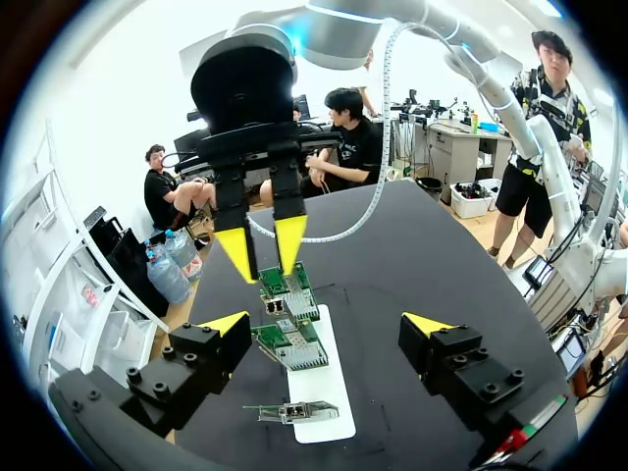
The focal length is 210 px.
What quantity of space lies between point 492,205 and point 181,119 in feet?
13.25

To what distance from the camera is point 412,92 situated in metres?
1.65

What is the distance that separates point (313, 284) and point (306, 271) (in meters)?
0.04

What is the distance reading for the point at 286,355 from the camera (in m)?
0.21

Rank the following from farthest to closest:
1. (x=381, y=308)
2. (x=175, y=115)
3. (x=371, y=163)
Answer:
1. (x=175, y=115)
2. (x=371, y=163)
3. (x=381, y=308)

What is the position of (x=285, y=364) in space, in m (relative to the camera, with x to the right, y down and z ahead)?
(-0.049, 0.157, 0.223)

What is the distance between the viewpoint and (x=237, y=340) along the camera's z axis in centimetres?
8.6

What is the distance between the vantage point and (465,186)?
5.151ft

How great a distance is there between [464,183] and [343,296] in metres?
1.92

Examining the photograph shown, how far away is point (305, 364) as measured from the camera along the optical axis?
24.2 centimetres

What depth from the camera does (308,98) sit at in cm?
229.0

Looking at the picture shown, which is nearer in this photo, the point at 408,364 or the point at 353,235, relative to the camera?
the point at 408,364

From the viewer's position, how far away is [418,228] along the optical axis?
1.544ft

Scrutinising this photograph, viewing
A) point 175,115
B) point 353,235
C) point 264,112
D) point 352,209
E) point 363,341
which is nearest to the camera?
point 264,112

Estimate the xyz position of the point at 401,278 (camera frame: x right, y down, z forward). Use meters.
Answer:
(0.148, 0.072, 0.369)

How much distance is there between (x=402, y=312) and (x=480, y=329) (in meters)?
0.15

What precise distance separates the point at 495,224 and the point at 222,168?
213.2 cm

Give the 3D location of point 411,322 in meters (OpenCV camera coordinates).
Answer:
(0.044, 0.041, 0.091)

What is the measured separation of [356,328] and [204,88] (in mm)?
347

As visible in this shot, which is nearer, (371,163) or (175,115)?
(371,163)

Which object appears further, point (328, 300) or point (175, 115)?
point (175, 115)

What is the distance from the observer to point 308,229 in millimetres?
543

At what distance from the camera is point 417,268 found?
1.246ft
